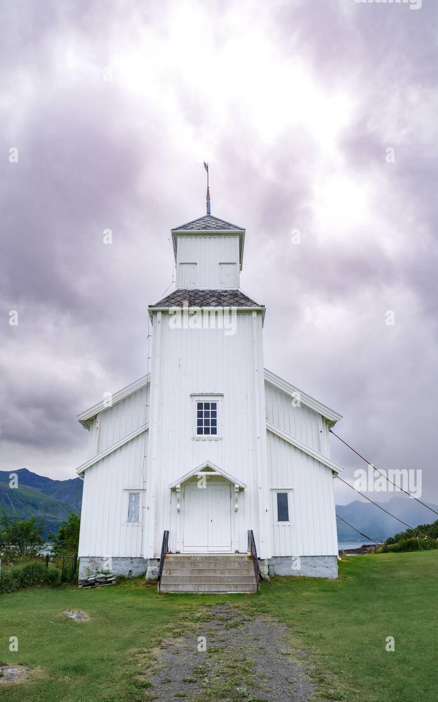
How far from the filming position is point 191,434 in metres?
20.2

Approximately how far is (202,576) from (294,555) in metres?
4.60

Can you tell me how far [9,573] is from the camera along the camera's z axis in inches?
693

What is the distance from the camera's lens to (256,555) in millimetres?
18648

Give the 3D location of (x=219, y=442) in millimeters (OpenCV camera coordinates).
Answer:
(24, 3664, 20143)

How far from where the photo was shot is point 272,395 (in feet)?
76.6

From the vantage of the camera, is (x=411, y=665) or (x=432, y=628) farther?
(x=432, y=628)

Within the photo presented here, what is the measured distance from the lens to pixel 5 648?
9.49 m

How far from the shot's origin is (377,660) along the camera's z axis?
8.97m

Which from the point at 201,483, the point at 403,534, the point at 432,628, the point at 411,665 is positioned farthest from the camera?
the point at 403,534

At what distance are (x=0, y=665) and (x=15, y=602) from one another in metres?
7.92

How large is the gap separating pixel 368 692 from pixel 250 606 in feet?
25.9

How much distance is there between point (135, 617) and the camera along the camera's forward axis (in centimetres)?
1311

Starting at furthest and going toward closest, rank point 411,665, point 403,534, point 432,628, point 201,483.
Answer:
point 403,534, point 201,483, point 432,628, point 411,665

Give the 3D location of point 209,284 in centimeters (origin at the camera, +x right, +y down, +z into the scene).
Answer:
(-47, -311, 2364)

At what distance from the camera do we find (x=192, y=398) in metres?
20.6

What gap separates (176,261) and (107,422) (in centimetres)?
835

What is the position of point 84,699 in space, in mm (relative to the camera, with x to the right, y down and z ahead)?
(-1855, 4805, 6876)

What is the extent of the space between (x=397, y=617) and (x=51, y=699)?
9.07 meters

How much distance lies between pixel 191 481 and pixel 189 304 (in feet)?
24.7

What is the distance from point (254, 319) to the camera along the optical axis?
21.6m

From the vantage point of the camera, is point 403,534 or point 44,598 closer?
point 44,598

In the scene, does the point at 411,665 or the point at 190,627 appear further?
the point at 190,627
